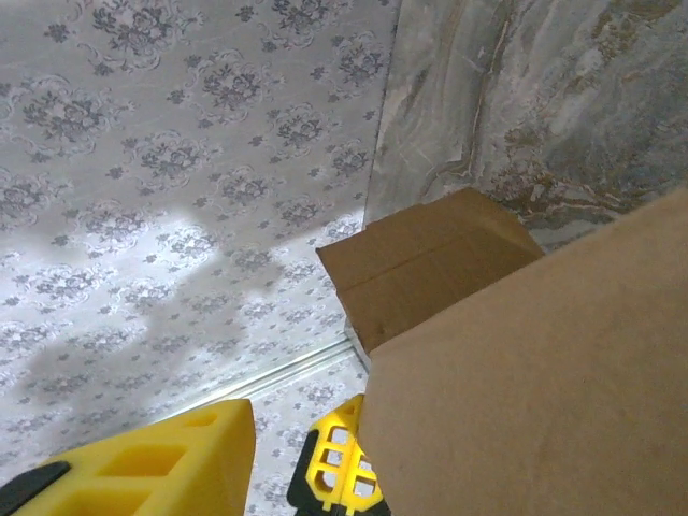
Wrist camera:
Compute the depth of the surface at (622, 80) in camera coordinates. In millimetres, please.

The camera is 236 mm from the surface at (622, 80).

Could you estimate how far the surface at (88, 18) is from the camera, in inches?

Around 11.0 in.

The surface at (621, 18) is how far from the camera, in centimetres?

About 22.7 cm from the camera.

